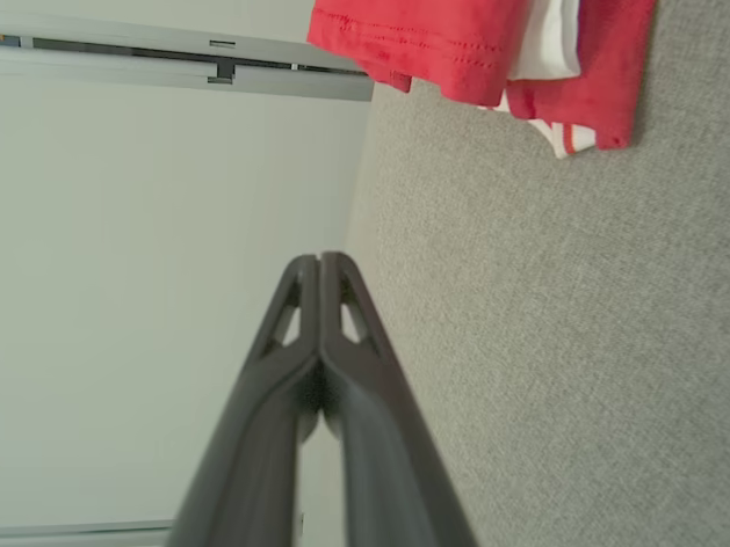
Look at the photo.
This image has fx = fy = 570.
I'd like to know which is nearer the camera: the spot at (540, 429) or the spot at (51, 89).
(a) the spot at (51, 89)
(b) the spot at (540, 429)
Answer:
b
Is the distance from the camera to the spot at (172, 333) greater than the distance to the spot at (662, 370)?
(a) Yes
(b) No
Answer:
a
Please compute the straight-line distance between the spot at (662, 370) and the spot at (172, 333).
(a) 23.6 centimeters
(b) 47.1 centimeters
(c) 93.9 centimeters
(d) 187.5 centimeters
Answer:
c
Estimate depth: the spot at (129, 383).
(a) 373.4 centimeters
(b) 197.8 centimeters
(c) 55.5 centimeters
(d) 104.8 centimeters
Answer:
d
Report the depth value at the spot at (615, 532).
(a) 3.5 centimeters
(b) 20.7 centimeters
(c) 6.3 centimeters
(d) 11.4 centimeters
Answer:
b
